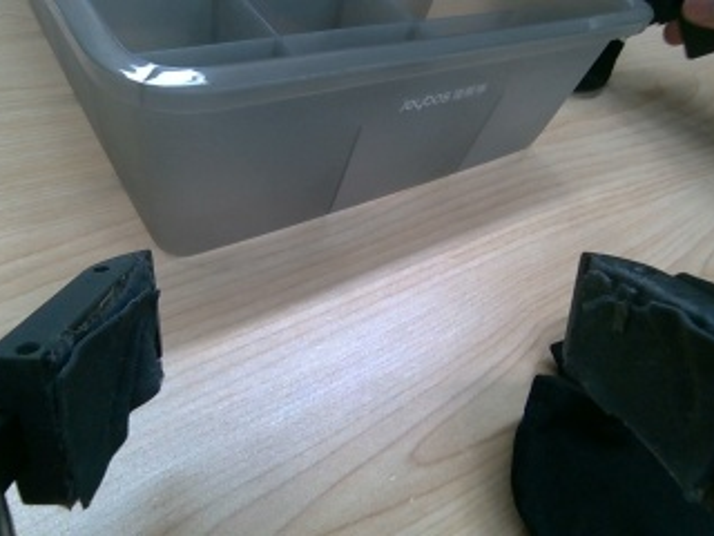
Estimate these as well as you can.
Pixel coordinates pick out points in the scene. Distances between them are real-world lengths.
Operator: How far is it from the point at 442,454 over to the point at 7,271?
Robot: 155 mm
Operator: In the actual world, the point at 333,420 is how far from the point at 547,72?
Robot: 169 mm
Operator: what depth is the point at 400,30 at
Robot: 224 mm
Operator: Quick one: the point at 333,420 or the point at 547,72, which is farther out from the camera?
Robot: the point at 547,72
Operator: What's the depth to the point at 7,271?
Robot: 151 mm
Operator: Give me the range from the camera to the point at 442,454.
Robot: 155 mm
